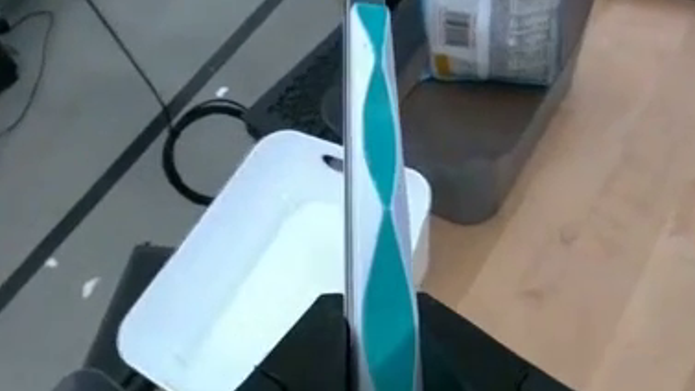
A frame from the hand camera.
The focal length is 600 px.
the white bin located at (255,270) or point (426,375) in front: point (426,375)
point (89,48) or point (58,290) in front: point (58,290)
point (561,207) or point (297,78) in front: point (561,207)
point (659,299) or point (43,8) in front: point (659,299)
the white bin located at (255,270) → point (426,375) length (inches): 15
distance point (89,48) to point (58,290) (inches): 41
